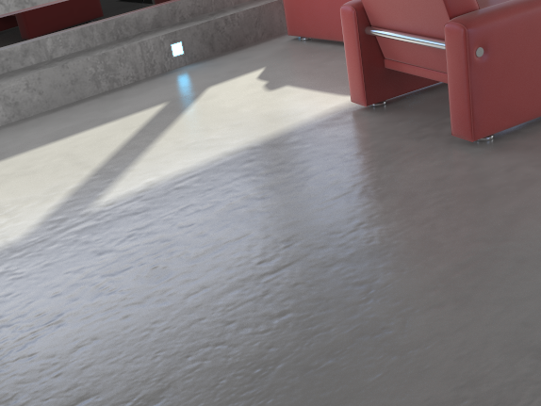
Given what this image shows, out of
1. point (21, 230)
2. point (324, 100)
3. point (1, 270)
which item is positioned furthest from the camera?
point (324, 100)

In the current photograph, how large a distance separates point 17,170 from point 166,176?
3.67ft

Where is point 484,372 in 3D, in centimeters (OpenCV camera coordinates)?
(68, 54, 264)

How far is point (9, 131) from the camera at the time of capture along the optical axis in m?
6.06

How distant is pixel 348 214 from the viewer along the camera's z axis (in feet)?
12.7

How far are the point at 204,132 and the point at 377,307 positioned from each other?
253 centimetres

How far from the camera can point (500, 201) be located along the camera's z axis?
3753 millimetres

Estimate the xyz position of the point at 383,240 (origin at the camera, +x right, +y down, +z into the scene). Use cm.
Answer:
(48, 16, 358)

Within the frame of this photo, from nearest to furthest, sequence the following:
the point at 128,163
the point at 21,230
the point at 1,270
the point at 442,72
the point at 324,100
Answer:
the point at 1,270 < the point at 21,230 < the point at 442,72 < the point at 128,163 < the point at 324,100

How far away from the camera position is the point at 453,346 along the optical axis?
2793 mm

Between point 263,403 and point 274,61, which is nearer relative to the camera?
point 263,403

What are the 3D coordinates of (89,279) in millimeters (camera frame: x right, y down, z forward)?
(-797, 336, 3681)

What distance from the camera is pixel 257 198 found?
4218 millimetres

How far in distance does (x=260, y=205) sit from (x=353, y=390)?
161 centimetres

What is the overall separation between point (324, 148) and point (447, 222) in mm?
1246

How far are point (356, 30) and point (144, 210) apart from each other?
5.64ft

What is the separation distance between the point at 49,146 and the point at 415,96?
2424 mm

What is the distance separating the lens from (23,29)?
650 centimetres

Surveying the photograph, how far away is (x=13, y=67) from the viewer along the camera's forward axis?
6.52m

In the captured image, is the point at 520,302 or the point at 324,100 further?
the point at 324,100

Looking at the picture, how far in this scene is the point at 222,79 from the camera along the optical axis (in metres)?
6.47

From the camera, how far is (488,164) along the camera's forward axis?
4.15 meters

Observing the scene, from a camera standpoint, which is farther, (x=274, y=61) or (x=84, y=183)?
(x=274, y=61)
